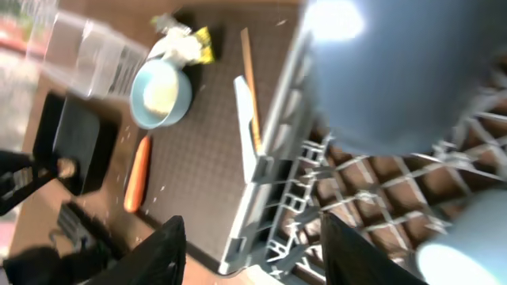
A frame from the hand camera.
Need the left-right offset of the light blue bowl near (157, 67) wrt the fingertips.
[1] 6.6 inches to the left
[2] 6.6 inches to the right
[1] 6.6 inches to the left
